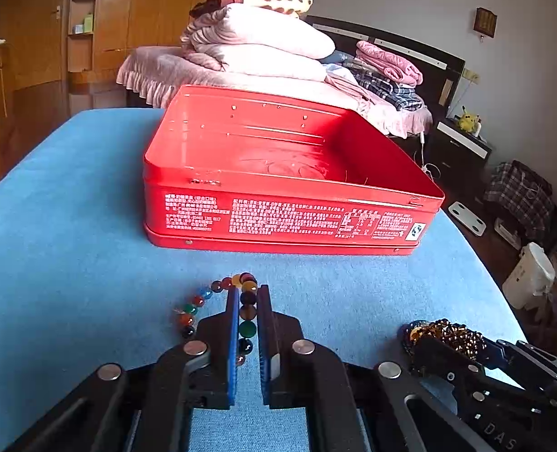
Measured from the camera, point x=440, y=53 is 182 cm away.
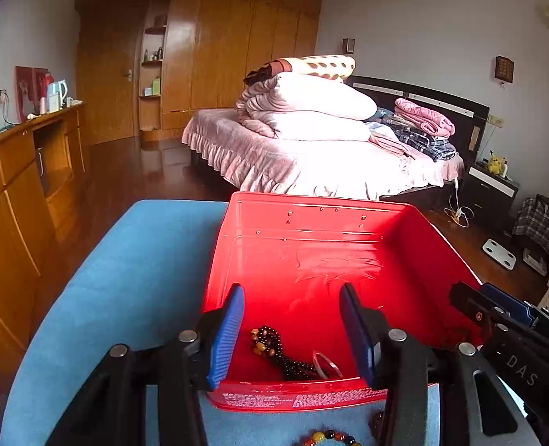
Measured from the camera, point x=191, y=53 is 248 cm away.
